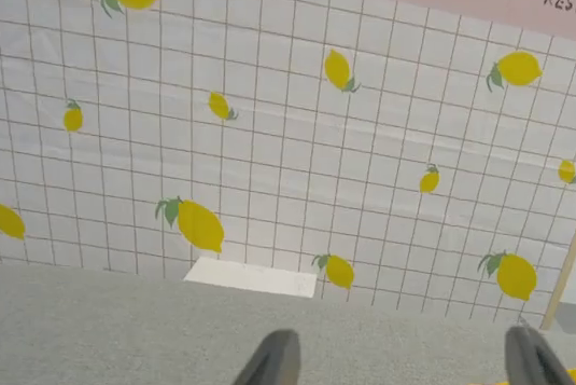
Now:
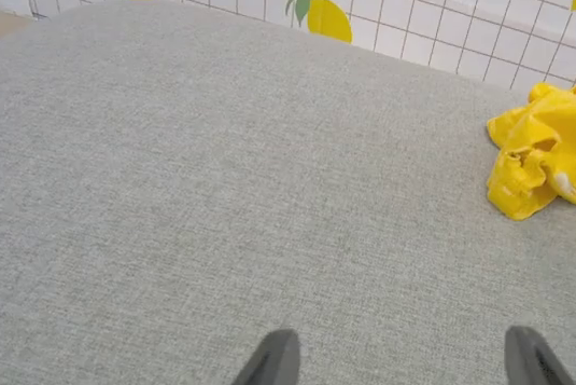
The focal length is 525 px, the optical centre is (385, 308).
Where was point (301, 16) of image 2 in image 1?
[172, 219]
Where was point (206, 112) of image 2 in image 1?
out of view
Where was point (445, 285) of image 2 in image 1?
out of view
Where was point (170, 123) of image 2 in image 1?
out of view
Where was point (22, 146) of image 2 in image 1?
out of view
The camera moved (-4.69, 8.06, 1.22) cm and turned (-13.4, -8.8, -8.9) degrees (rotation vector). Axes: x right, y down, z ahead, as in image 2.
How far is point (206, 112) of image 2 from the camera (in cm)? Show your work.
Same point in image 1: out of view, so can't triangulate
Depth ~ 28.2 cm
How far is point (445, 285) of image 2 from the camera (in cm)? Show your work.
Same point in image 1: out of view, so can't triangulate
Depth ~ 22.0 cm
